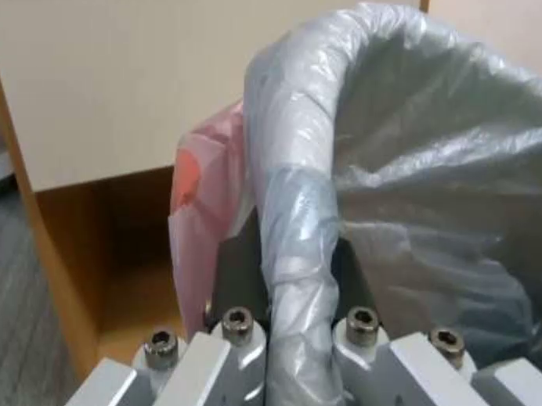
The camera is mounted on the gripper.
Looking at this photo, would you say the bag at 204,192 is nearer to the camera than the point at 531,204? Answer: Yes.
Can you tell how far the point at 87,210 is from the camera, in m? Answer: About 0.506 meters.
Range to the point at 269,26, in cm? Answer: About 33.4 centimeters.
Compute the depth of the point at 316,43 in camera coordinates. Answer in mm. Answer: About 114 millimeters.
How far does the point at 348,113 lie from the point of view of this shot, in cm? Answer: About 14.3 centimeters.
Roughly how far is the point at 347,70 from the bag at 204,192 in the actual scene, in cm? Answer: About 5.8 centimeters.
